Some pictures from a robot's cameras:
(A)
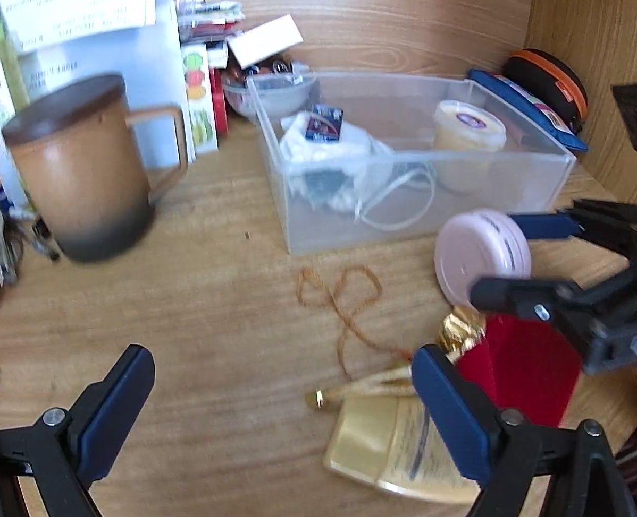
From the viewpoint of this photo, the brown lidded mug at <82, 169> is 14.7 cm away.
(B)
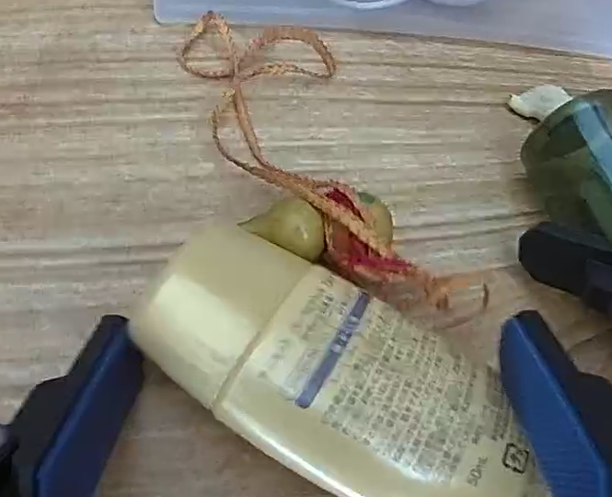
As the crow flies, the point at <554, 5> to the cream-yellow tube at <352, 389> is 17.9 cm.
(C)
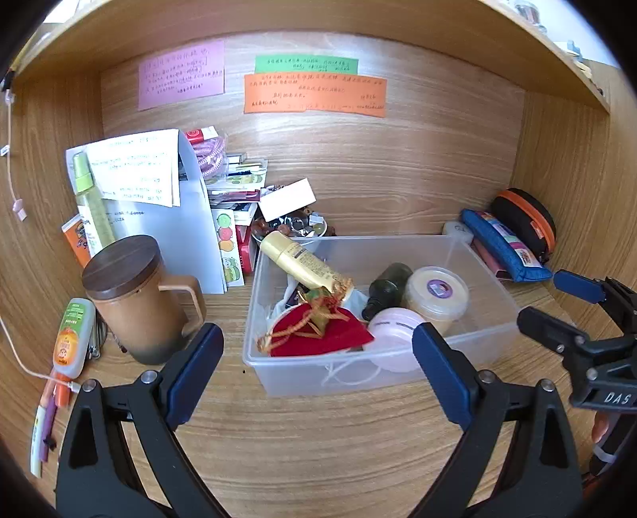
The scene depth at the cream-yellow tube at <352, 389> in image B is 10.4 cm.
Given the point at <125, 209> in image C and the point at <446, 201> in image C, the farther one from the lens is the point at <446, 201> in image C.
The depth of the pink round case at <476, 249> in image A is 16.4 cm.
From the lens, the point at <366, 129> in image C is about 33.4 cm away.
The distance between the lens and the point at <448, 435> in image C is 15.7 cm.
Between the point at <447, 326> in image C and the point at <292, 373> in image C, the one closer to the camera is the point at <292, 373> in image C.
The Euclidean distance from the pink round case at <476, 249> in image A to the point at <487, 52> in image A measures 46.7 cm.
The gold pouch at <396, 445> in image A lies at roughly 11.7 cm from the camera.
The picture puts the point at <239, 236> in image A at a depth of 22.6 cm.
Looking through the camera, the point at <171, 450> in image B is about 11.8 cm away.
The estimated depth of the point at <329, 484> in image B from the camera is 10.1 cm.
